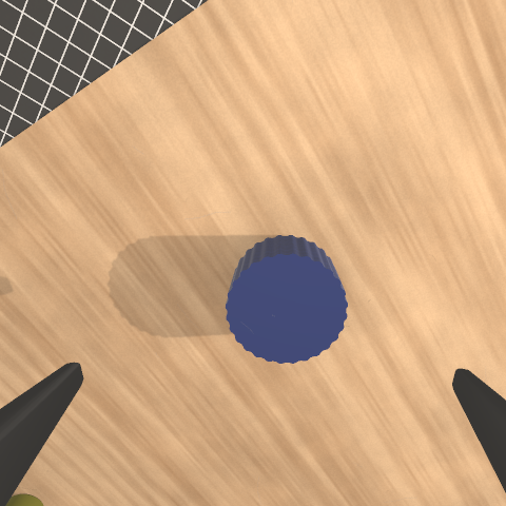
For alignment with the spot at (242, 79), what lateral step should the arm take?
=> Left 1.2 centimeters
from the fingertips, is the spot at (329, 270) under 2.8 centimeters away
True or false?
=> False
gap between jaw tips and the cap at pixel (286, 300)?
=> 5.0 centimeters
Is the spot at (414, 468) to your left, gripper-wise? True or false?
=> False
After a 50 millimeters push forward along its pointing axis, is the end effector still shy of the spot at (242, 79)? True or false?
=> True
